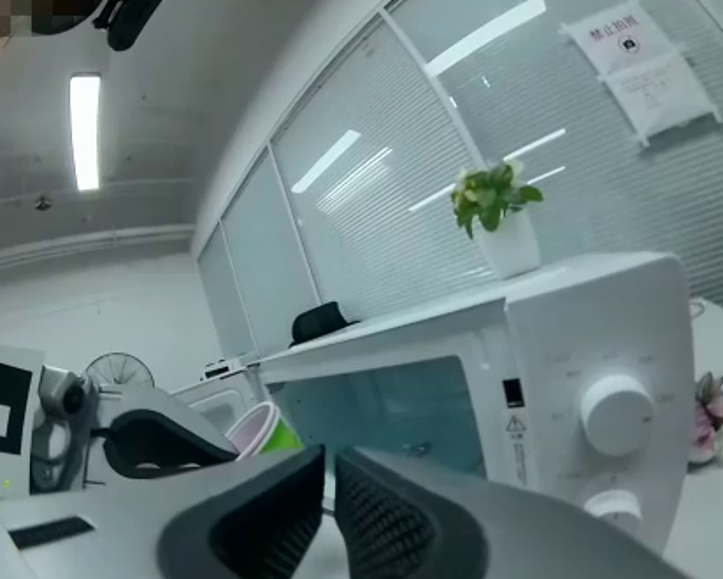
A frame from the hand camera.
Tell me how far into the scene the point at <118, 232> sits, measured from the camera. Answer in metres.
It's 2.24 m away.

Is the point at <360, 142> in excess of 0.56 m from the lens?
Yes.

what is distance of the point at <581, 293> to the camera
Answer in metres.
Its depth is about 0.11 m.

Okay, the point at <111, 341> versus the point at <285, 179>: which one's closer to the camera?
Pretty sure it's the point at <285, 179>.

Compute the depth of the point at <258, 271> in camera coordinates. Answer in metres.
Estimated at 1.98 m.

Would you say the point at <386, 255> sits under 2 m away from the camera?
Yes.

